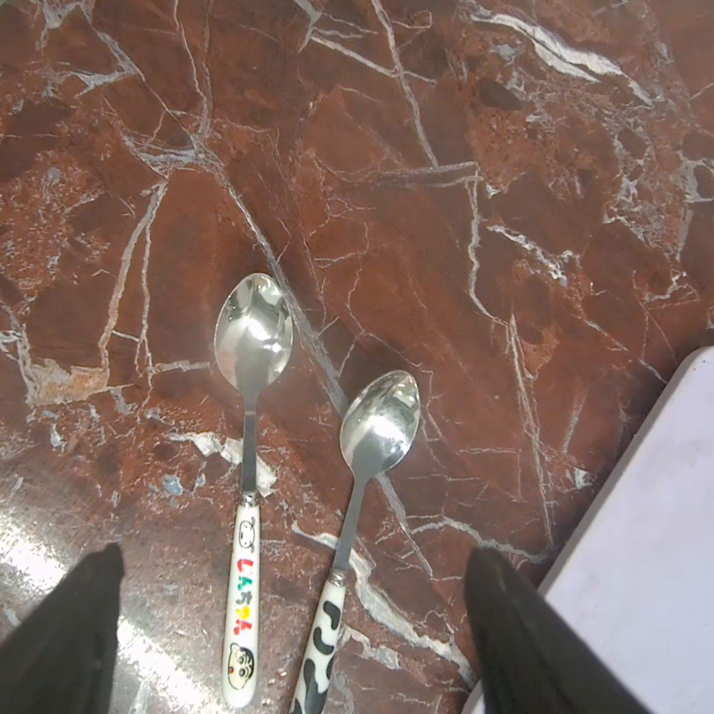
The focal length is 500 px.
What's the fingertip-to-target distance if the target is the cartoon handle @ (x=244, y=601)?
1) 15 cm
2) 30 cm
1

What's the fingertip-to-target distance if the target is the cow-pattern handle @ (x=319, y=652)?
1) 17 cm
2) 8 cm
3) 2 cm
4) 4 cm
1

